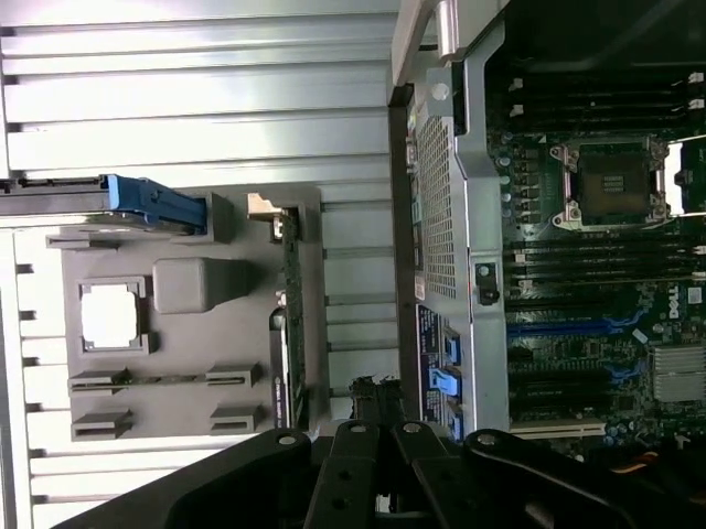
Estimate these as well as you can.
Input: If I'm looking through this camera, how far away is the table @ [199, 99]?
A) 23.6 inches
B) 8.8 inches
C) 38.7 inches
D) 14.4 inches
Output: D) 14.4 inches
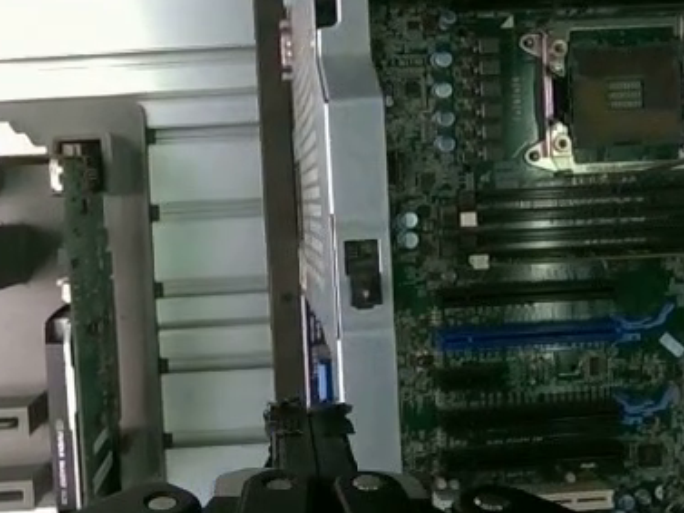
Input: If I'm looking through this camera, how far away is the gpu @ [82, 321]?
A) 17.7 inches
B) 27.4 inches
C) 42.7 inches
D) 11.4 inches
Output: D) 11.4 inches
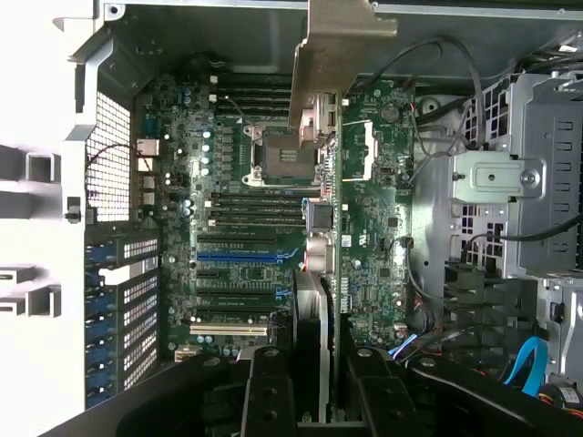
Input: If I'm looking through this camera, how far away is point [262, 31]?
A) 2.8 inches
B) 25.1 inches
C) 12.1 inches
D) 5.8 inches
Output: C) 12.1 inches
